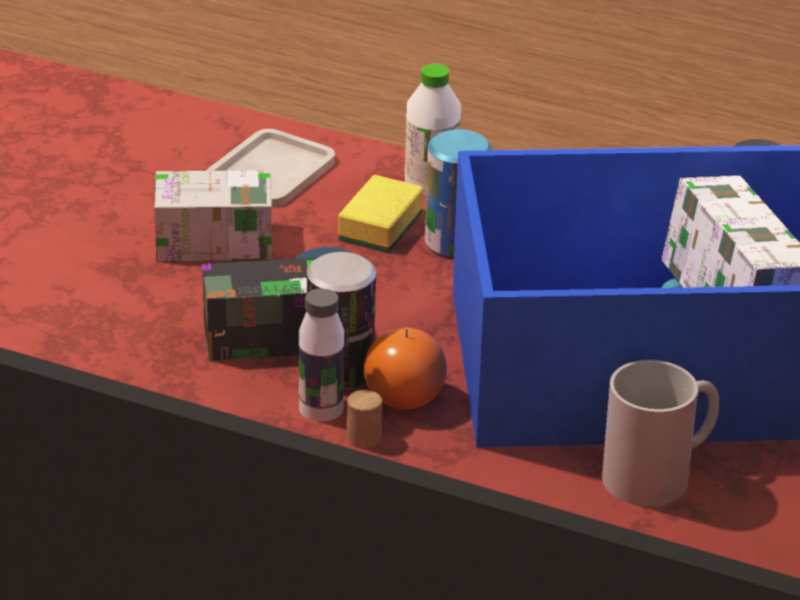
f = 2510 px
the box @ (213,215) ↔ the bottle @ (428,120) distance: 0.26 m
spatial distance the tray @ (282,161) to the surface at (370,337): 0.43 m
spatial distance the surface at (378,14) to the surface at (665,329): 2.30 m
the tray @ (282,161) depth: 2.78 m
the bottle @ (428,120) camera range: 2.68 m
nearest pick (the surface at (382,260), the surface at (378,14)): the surface at (382,260)
